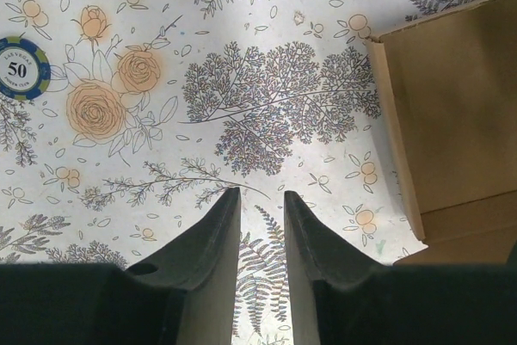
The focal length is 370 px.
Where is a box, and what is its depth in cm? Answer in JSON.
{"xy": [504, 75], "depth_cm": 22.6}
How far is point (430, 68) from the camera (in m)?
0.23
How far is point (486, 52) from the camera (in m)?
0.22
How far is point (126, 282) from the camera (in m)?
0.04
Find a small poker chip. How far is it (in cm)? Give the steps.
Position in the image: (17, 64)
Endpoints: (18, 37), (18, 99)
Span in pixels = 99 - 37 = 62 px
Actual span ≈ 3.9 cm
Distance = focal length · actual span / span in pixels = 370 · 3.9 / 62 = 23.3 cm
